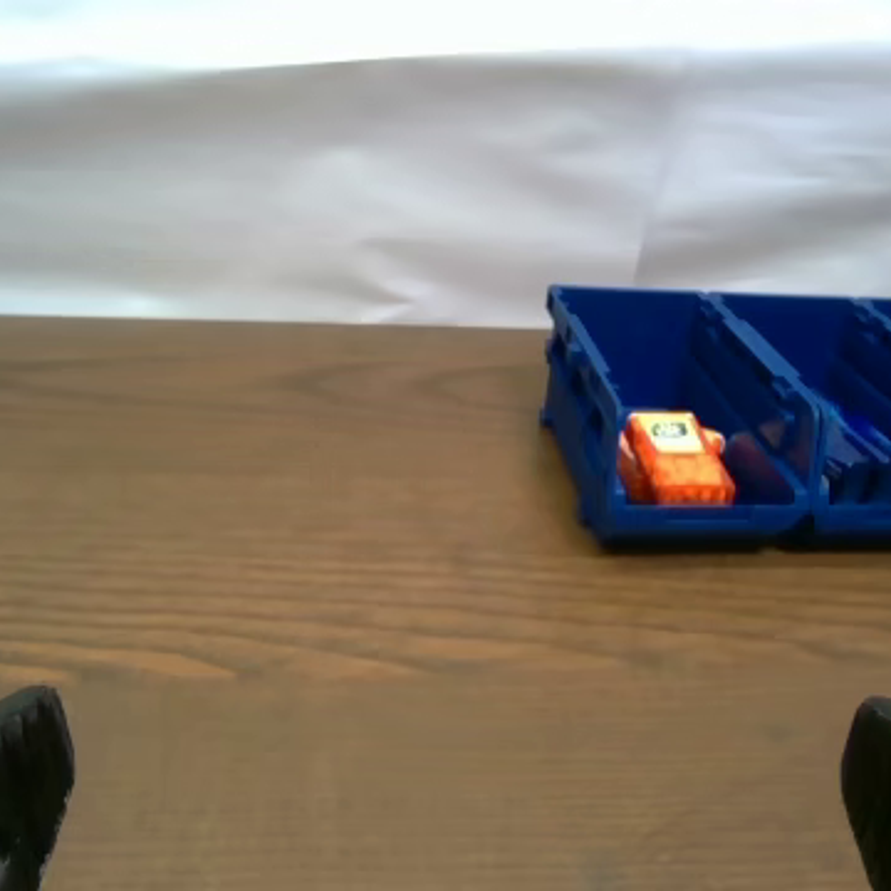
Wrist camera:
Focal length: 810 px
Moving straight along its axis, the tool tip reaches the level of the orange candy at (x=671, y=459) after 284mm.
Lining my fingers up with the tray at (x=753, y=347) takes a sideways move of 143mm right.
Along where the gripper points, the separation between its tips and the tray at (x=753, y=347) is 339mm.
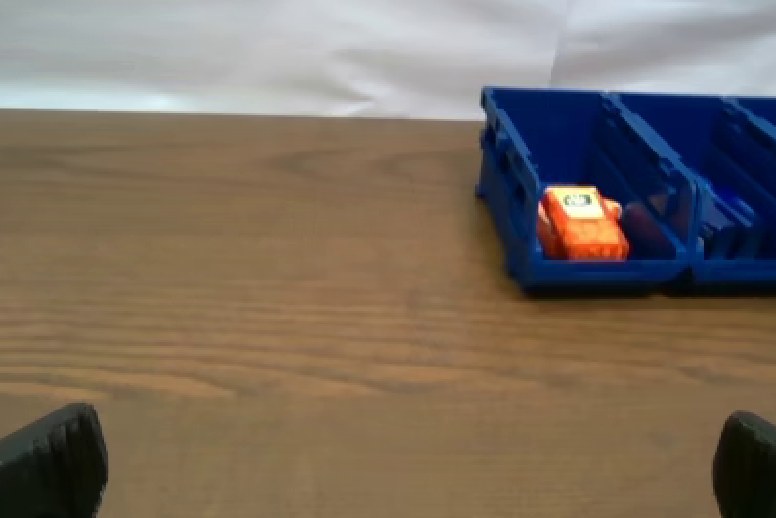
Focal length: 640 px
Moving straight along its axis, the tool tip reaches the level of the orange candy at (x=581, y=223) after 284mm.
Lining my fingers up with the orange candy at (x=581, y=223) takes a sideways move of 96mm right.
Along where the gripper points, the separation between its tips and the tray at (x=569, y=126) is 412mm.
